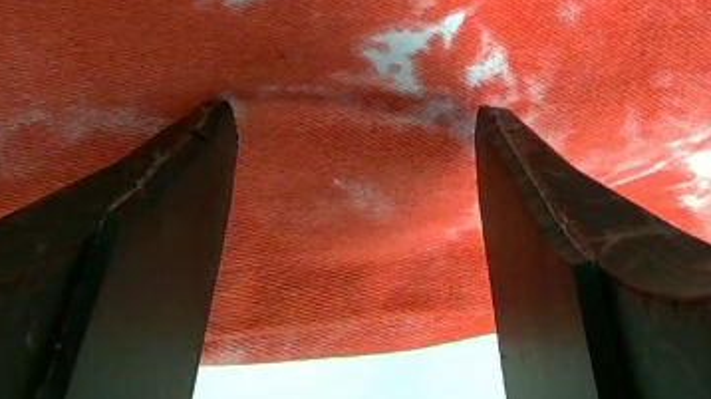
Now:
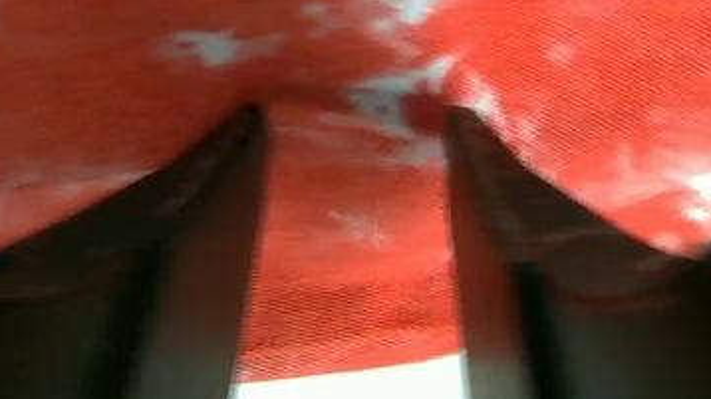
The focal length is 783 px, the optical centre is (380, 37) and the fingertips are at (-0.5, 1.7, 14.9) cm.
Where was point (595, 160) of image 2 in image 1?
[602, 125]
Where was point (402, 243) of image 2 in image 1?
[406, 215]
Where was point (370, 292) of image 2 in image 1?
[369, 271]
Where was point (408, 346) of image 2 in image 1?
[407, 331]
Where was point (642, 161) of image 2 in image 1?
[648, 128]
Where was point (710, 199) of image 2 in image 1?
[704, 183]
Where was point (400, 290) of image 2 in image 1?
[400, 270]
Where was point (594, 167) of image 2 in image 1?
[601, 133]
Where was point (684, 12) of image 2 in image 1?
out of view
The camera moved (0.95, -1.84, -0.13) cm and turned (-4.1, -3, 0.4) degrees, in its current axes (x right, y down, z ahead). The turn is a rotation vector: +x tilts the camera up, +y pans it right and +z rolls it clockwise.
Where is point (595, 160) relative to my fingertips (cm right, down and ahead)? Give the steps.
Match in image 1: (602, 125)
Lens distortion: small
With the camera's turn undone = (602, 125) rotated by (4.1, 3, -0.4) degrees = (646, 68)
Shift in y = 68 - 160 = -92 px
Pixels from centre = 68 - 37 = 31 px
Depth = (focal length · move down - pixels from centre · move ahead) / shift = (783 · (-1.84) - 31 · (-0.13)) / (-92) = (-1440.72 - (-4.03)) / (-92) = -1436.69 / (-92) = 15.6 cm
Right of the camera = (x - centre x) · depth / focal length = (595 - 380) · 15.6 / 783 = 4.3 cm
Down from the camera = (y - centre y) · depth / focal length = (160 - 37) · 15.6 / 783 = 2.5 cm
From the fingertips = (right, down, depth) - fingertips = (4.3, 2.5, 15.6) - (-0.5, 1.7, 14.9) = (4.8, 0.8, 0.7) cm
Is that point where the fingertips would close? maybe
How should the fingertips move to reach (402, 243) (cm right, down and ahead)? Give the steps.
Match in image 1: (406, 215)
Lens distortion: small
With the camera's turn undone = (406, 215) rotated by (4.1, 3, -0.4) degrees = (448, 157)
Shift in y = 157 - 243 = -86 px
Pixels from centre = 157 - 37 = 120 px
Depth = (focal length · move down - pixels from centre · move ahead) / shift = (783 · (-1.84) - 120 · (-0.13)) / (-86) = (-1440.72 - (-15.6)) / (-86) = -1425.12 / (-86) = 16.6 cm
Right of the camera = (x - centre x) · depth / focal length = (402 - 380) · 16.6 / 783 = 0.5 cm
Down from the camera = (y - centre y) · depth / focal length = (243 - 37) · 16.6 / 783 = 4.4 cm
From the fingertips = (right, down, depth) - fingertips = (0.5, 4.4, 16.6) - (-0.5, 1.7, 14.9) = (1.0, 2.7, 1.7) cm
Is that point where the fingertips would close? no
